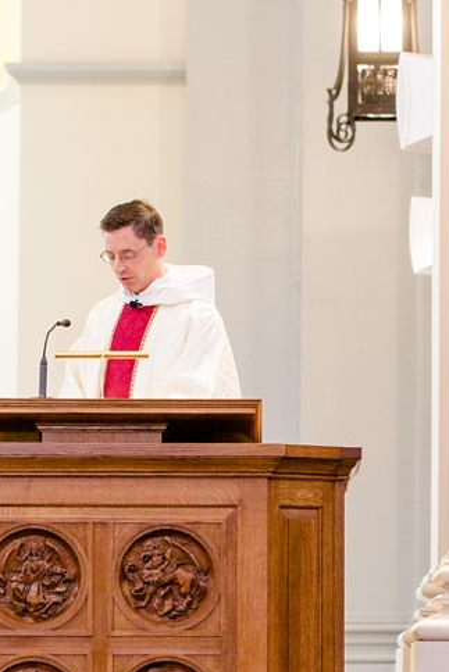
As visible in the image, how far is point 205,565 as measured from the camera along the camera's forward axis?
33.2ft

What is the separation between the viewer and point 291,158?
83.9 ft

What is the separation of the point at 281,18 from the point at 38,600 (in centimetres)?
1590

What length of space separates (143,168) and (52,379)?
3.67 metres

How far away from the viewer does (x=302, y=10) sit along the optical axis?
25595 mm

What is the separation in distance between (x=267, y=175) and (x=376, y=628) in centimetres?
340

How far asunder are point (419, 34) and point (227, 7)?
234 centimetres

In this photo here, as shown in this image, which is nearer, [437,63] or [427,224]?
[437,63]

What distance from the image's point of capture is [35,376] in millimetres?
26548

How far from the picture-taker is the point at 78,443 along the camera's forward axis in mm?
10191

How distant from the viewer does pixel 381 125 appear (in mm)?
24729

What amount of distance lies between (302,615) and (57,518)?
2.27ft

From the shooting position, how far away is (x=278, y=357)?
25.4m

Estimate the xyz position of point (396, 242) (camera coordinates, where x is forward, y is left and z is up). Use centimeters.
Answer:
(2475, -110, 60)

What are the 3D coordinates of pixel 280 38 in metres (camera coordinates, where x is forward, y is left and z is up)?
(25.82, -0.37, 1.99)

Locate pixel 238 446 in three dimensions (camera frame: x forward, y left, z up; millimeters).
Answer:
(10034, -36, -286)

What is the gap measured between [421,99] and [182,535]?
9.46 m

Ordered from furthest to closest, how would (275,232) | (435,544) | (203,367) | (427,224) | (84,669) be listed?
(275,232) > (427,224) > (435,544) > (203,367) > (84,669)

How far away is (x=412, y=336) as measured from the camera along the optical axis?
24732mm

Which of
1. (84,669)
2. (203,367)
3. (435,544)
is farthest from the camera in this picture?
(435,544)

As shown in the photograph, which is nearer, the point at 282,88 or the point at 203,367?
the point at 203,367

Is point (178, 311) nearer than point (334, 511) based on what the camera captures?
No

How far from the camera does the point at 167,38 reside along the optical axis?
1053 inches
